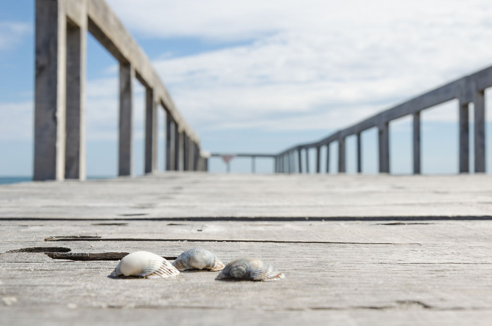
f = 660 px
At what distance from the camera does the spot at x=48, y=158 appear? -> The depth is 298.9 centimetres.
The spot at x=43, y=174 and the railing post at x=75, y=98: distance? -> I'd say 53.4 centimetres.
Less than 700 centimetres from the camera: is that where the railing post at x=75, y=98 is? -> yes
